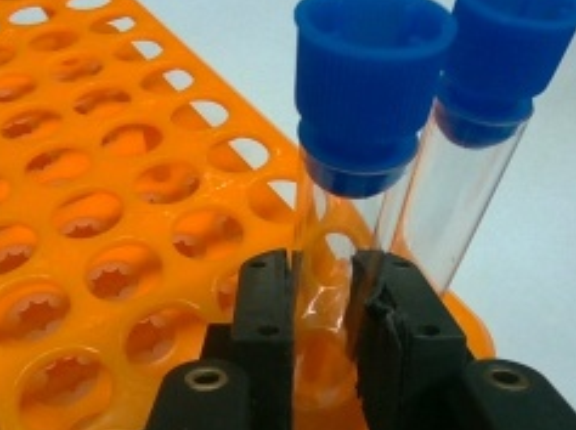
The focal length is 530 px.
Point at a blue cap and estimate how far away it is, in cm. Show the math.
Position in the image: (375, 30)
Edge pixels: (297, 92), (433, 92)
Apparent span = 433 - 297 = 136 px
Real span ~ 1.2 cm
Distance from the camera = focal length * real span / apparent span = 530 * 1.2 / 136 = 4.7 cm
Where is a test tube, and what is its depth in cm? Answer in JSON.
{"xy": [516, 20], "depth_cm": 6.1}
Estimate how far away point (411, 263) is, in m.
0.085
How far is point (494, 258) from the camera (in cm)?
19.3
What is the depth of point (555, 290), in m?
0.185
